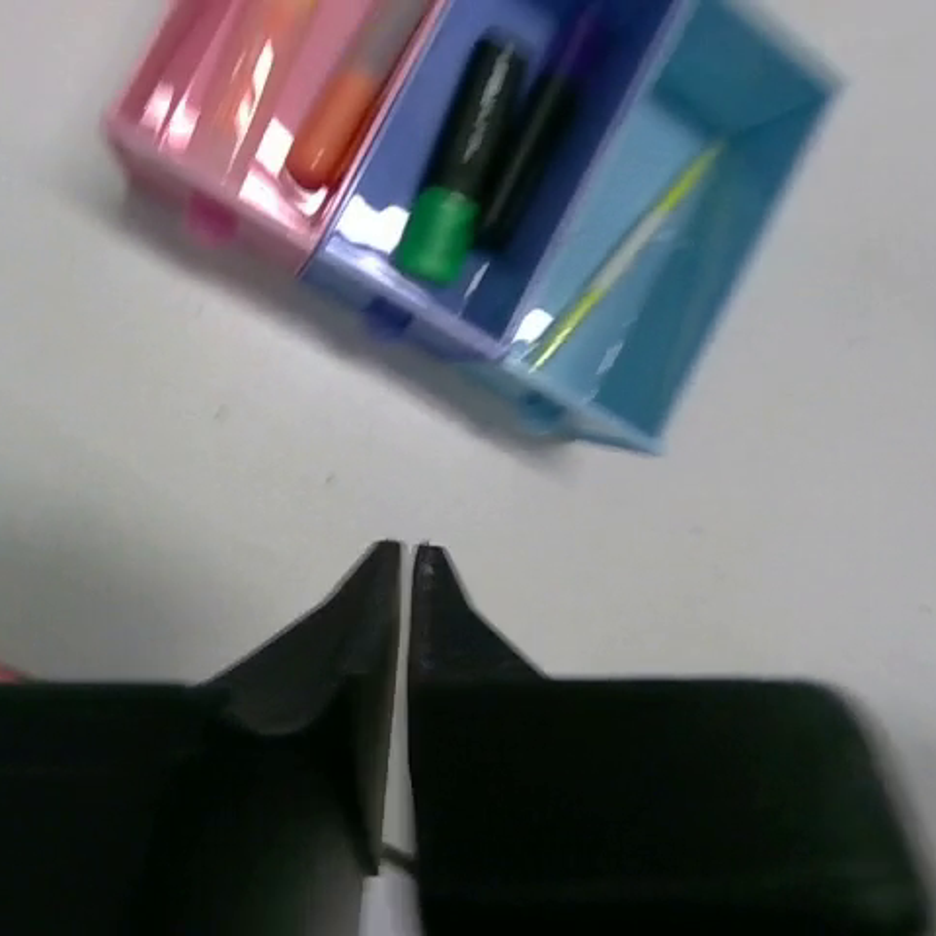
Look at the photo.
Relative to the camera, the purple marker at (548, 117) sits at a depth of 32 centimeters.
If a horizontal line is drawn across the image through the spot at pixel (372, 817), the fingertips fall above it.
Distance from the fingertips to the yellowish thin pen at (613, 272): 25 centimeters.
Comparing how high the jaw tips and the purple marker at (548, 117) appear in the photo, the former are lower.
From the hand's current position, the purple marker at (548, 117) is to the right.
